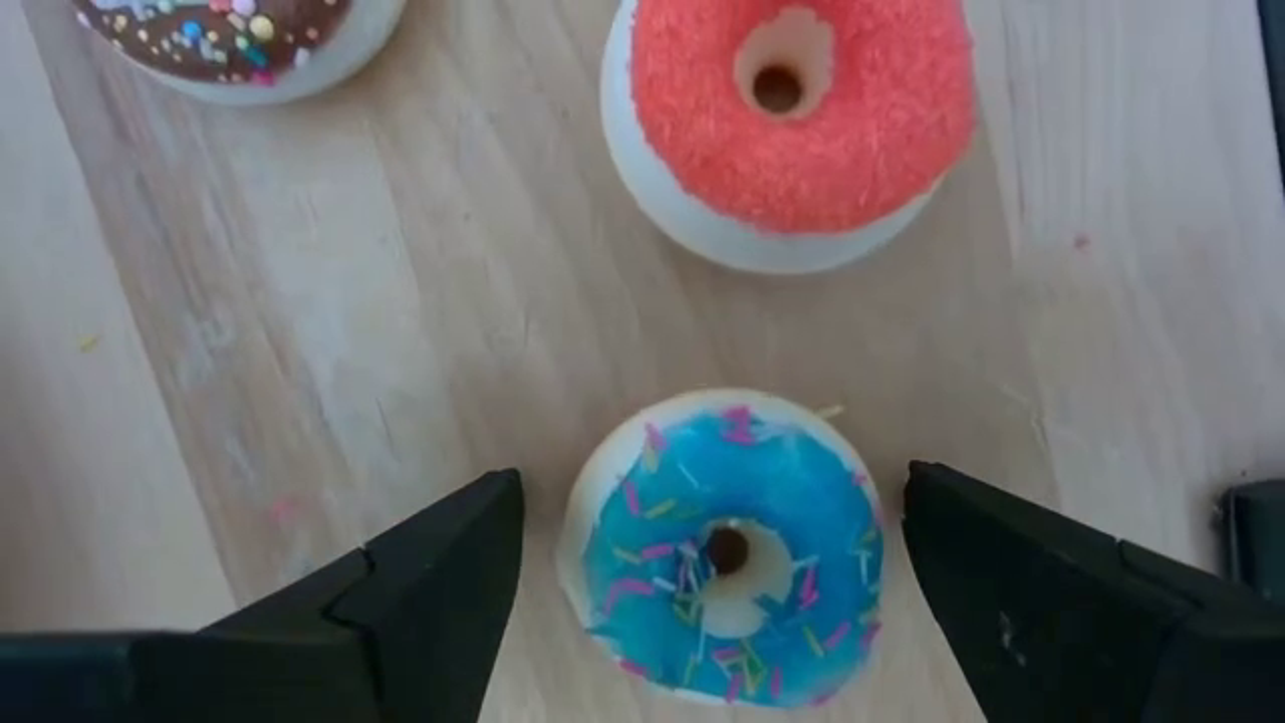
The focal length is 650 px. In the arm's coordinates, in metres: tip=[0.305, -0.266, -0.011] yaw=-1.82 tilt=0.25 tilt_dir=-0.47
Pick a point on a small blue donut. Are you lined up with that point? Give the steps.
Small blue donut: pixel (727, 547)
Where the gripper would land: (707, 482)
Error right in the image: about 0.001 m
Error up in the image: about -0.006 m
Image right, in the arm's axes = (cos(yaw), sin(yaw)) = (cos(-1.82), sin(-1.82)) = (-0.247, -0.969)
Image up, in the arm's axes = (-sin(yaw), cos(yaw)) = (0.969, -0.247)
Move = error right * image right + error up * image up = 0.001 * (-0.247, -0.969) + (-0.006) * (0.969, -0.247) = (-0.006, 0.001) m
Target = tip + move = (0.305, -0.266) + (-0.006, 0.001) = (0.299, -0.265) m
Distance to move = sqrt((-0.006)^2 + 0.001^2) = 0.006 m
Lined up (within 0.02 m)? 0.006 < 0.02, so yes
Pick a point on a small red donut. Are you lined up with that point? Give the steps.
Small red donut: pixel (790, 111)
Where the gripper would land: (707, 482)
Error right in the image: about 0.008 m
Error up in the image: about 0.056 m
Image right, in the arm's axes = (cos(yaw), sin(yaw)) = (cos(-1.82), sin(-1.82)) = (-0.247, -0.969)
Image up, in the arm's axes = (-sin(yaw), cos(yaw)) = (0.969, -0.247)
Move = error right * image right + error up * image up = 0.008 * (-0.247, -0.969) + 0.056 * (0.969, -0.247) = (0.052, -0.022) m
Target = tip + move = (0.305, -0.266) + (0.052, -0.022) = (0.357, -0.288) m
Distance to move = sqrt(0.052^2 + (-0.022)^2) = 0.056 m
Lined up (within 0.02 m)? 0.056 >= 0.02, so no
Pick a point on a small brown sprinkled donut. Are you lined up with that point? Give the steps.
Small brown sprinkled donut: pixel (237, 31)
Where the gripper would land: (707, 482)
Error right in the image: about -0.064 m
Error up in the image: about 0.065 m
Image right, in the arm's axes = (cos(yaw), sin(yaw)) = (cos(-1.82), sin(-1.82)) = (-0.247, -0.969)
Image up, in the arm's axes = (-sin(yaw), cos(yaw)) = (0.969, -0.247)
Move = error right * image right + error up * image up = -0.064 * (-0.247, -0.969) + 0.065 * (0.969, -0.247) = (0.079, 0.046) m
Target = tip + move = (0.305, -0.266) + (0.079, 0.046) = (0.384, -0.220) m
Distance to move = sqrt(0.079^2 + 0.046^2) = 0.091 m
Lined up (within 0.02 m)? 0.091 >= 0.02, so no
